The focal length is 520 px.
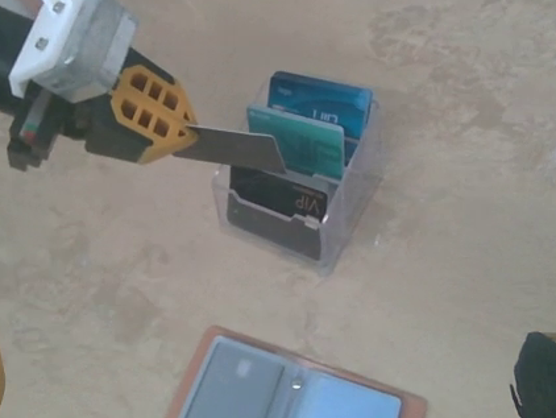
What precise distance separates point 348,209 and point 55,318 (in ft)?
0.872

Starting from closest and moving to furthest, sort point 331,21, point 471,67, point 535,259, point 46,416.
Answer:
point 535,259, point 46,416, point 471,67, point 331,21

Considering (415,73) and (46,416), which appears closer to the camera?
(46,416)

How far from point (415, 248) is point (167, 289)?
197 millimetres

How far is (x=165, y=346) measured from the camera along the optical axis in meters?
0.399

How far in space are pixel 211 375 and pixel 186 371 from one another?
2.7cm

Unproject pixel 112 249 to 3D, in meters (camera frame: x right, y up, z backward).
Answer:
(-0.149, -0.036, -0.464)

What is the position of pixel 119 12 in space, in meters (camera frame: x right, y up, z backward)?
(-0.071, 0.088, -0.224)

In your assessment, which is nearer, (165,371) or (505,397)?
(505,397)

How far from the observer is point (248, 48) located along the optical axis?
555mm

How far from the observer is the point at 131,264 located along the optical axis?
1.476ft

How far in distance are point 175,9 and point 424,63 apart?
33.7 centimetres

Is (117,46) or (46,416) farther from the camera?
(46,416)

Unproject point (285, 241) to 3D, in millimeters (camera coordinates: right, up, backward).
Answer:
(5, -25, -401)

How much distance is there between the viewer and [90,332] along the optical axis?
0.425 metres

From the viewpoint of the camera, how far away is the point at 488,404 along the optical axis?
31.7 cm

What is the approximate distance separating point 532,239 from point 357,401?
0.159 m

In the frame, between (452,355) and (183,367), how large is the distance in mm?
187

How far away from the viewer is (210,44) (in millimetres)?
579

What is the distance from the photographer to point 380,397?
32.8cm

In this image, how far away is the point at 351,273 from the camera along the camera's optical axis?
1.263ft

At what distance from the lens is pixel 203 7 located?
2.046 ft

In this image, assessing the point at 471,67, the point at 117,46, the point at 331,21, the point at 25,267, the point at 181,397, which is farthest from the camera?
the point at 331,21
